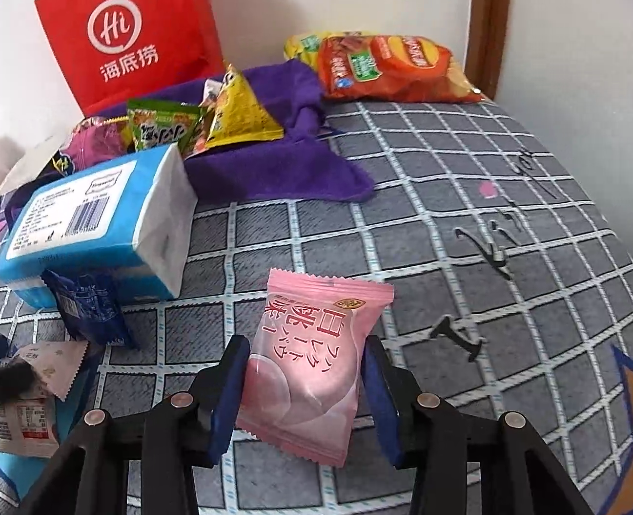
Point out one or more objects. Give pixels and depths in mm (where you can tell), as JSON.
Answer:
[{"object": "grey checked cloth", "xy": [470, 237], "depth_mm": 178}, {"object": "red paper bag", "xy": [129, 27]}, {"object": "orange chip bag", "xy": [392, 68], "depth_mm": 279}, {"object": "blue tissue pack", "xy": [104, 222], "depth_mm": 130}, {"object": "dark blue packet", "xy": [87, 308], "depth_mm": 127}, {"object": "purple towel", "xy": [280, 168], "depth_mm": 198}]

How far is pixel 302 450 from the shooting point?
93 millimetres

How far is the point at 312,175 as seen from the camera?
201 millimetres

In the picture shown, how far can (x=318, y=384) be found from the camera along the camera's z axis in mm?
98

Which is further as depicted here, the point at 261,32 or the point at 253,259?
the point at 261,32

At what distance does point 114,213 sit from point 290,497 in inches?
6.37

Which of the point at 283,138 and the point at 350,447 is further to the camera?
the point at 283,138

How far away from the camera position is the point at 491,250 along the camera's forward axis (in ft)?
0.559

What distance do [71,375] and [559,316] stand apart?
29.4 cm

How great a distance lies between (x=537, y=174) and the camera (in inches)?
8.80

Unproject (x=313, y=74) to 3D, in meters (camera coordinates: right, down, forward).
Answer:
(-0.002, -0.192, 0.274)

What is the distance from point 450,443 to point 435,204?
0.169 m

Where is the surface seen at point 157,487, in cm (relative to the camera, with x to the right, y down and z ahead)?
(-3.2, 4.7, 4.2)

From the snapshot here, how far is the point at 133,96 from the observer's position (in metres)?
0.324

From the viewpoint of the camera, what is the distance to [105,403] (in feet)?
0.404

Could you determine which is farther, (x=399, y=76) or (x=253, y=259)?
(x=399, y=76)

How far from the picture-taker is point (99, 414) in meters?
0.059

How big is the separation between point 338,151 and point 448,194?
0.318 feet
